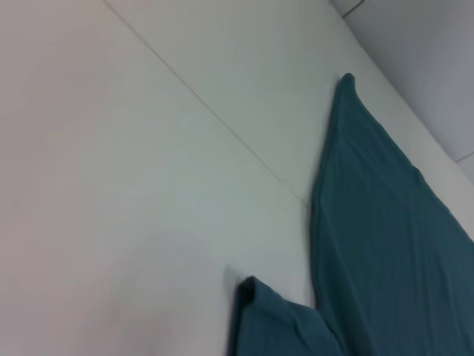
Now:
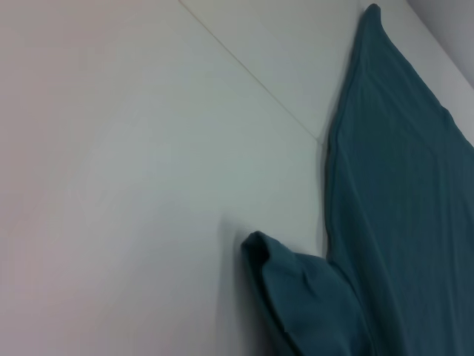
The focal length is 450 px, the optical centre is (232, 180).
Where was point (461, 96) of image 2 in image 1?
[430, 154]
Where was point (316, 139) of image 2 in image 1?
[301, 200]
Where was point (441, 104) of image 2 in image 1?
[412, 164]
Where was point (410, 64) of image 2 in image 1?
[382, 126]
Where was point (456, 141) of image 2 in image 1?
[427, 198]
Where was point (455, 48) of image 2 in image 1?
[422, 110]
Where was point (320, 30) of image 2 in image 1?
[301, 99]
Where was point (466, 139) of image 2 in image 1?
[436, 195]
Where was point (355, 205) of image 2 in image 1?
[338, 262]
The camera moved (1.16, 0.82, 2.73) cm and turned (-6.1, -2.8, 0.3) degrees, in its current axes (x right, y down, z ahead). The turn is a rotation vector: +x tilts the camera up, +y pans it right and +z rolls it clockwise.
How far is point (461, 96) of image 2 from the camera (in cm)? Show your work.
In image 1: (430, 154)
Lens distortion: small
Without the rotation = (430, 154) rotated by (6.1, 2.8, -0.3) degrees = (459, 103)
Disparity in y = 103 - 96 = 7 px, too small to triangulate
Depth ≈ 77.1 cm
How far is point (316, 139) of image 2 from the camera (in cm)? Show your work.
In image 1: (301, 200)
Lens distortion: small
Without the rotation = (301, 200) rotated by (6.1, 2.8, -0.3) degrees = (324, 152)
Disparity in y = 152 - 139 = 13 px
Pixels from centre = 152 - 180 = -28 px
Depth = (focal length × move down - pixels from centre × move ahead) / disparity = (450 × 0.82 - (-28) × 2.73) / 13 = (369 - (-76.44)) / 13 = 445.44 / 13 = 34.3 cm
